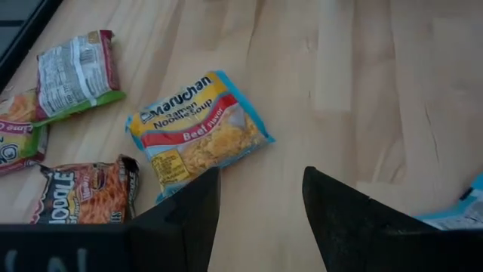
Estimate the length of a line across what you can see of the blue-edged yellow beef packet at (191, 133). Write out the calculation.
Real size ≈ 12.4 cm
Opposite edges: (147, 157), (250, 102)
Size in pixels = sqrt((250 - 147)^2 + (157 - 102)^2) = 117 px
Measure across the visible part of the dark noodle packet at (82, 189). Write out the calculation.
Real size ≈ 9.2 cm
Opposite edges: (43, 190), (137, 189)
Size in pixels = sqrt((137 - 43)^2 + (190 - 189)^2) = 94 px
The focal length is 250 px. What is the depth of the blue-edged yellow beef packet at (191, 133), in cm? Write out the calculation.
Distance = focal length * real size / size in pixels = 250 * 12.4 / 117 = 26.5 cm
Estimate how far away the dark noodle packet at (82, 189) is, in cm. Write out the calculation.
Distance = focal length * real size / size in pixels = 250 * 9.2 / 94 = 24.5 cm
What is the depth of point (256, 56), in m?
0.331
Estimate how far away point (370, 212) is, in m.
0.065
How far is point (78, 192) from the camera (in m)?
0.243
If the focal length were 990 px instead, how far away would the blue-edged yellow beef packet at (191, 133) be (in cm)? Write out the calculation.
Distance = focal length * real size / size in pixels = 990 * 12.4 / 117 = 104.9 cm
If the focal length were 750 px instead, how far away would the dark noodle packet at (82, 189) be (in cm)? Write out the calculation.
Distance = focal length * real size / size in pixels = 750 * 9.2 / 94 = 73.4 cm
